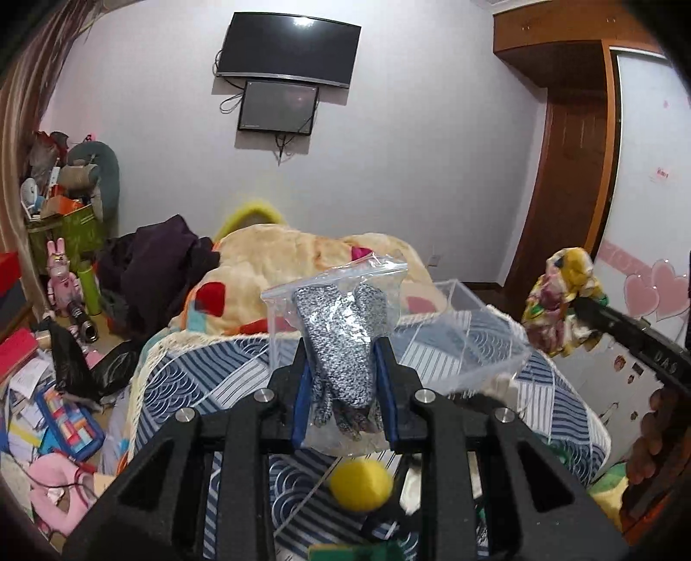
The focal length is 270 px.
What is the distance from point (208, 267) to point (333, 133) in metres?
1.111

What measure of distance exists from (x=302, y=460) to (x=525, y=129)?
8.450ft

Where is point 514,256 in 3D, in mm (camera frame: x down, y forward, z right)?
(-212, 2080, 1547)

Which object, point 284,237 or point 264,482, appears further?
point 284,237

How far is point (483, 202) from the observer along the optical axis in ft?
6.022

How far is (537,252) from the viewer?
5.989 ft

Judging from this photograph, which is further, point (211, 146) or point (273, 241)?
point (211, 146)

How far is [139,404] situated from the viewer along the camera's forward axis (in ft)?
0.682

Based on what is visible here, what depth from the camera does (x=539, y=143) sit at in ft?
5.447

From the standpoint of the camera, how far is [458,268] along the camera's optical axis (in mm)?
2066

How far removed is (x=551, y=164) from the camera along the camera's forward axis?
5.183 feet

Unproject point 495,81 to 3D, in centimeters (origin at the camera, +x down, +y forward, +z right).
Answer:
(-152.5, 136.6, 115.1)

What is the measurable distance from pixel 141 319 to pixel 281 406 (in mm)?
630

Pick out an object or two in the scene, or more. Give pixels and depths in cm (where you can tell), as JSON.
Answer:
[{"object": "wooden door", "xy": [562, 194], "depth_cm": 153.0}, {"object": "yellow ball", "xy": [361, 483], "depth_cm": 14.9}, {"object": "clear plastic bin", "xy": [471, 341]}, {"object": "blue patterned bedspread", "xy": [182, 389], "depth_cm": 23.3}]

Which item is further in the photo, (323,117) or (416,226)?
(416,226)

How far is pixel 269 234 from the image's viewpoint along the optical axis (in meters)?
0.777

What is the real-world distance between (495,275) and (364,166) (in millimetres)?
1660

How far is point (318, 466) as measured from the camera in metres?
0.188
